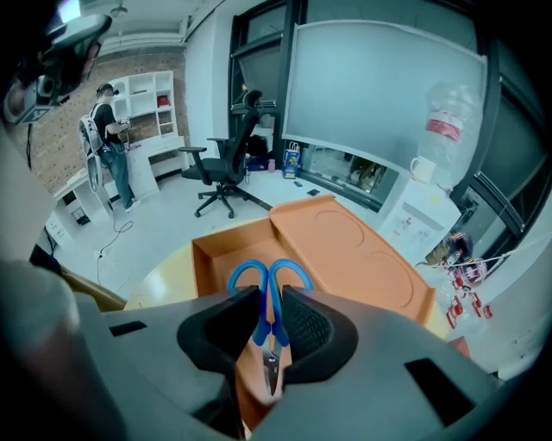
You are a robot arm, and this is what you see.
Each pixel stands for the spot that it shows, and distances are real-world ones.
The distance of the spot at [333, 158] from the spot at [182, 223] is about 175.2 cm.
The spot at [182, 223] has a depth from the camera of 128.1 cm.
The spot at [345, 196] lies at a distance from the spot at [234, 122] of about 180.4 cm.
Between the spot at [345, 196] and the spot at [261, 196], the nearer to the camera turns out to be the spot at [345, 196].
The distance between the camera and the spot at [333, 158] comes out to 118.9 cm.
As far as I can tell, the spot at [234, 122] is 159.8 cm from the camera.
As the crow flies, the spot at [261, 196] to the spot at [383, 232] is 114.0 cm.
